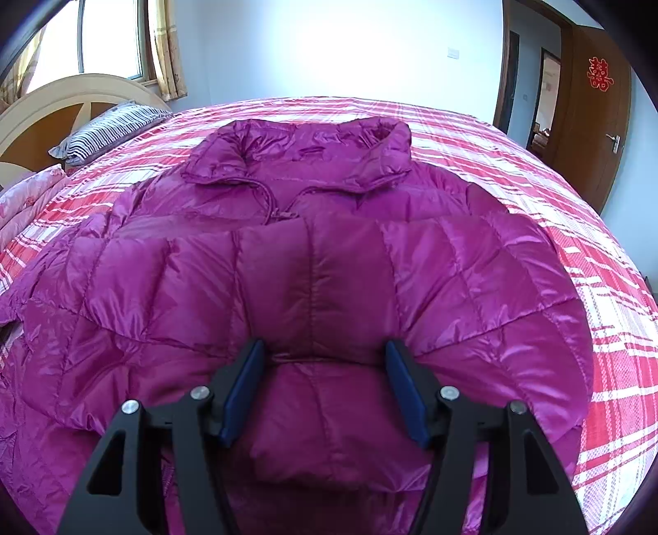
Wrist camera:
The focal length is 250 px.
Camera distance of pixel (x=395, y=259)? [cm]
12.3 cm

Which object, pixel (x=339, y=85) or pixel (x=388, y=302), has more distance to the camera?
pixel (x=339, y=85)

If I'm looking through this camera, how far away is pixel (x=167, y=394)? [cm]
8.4 cm

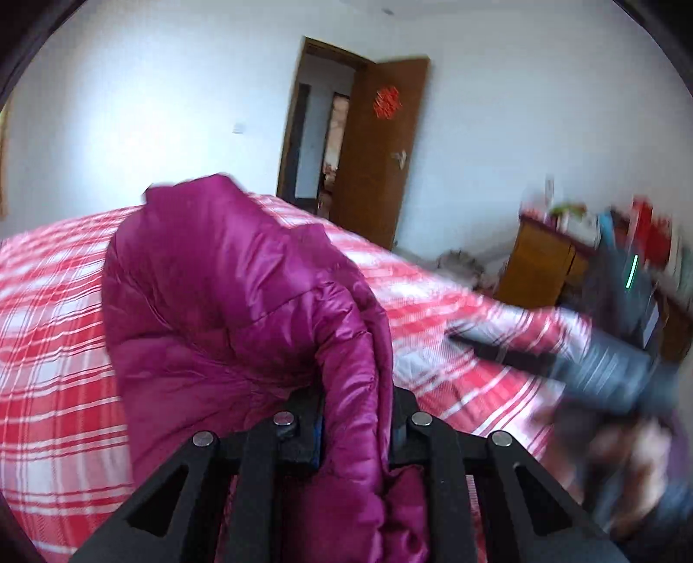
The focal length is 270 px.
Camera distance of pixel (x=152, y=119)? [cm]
124.2 cm

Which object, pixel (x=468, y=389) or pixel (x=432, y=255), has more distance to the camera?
pixel (x=432, y=255)

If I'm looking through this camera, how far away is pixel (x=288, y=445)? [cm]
6.9 cm

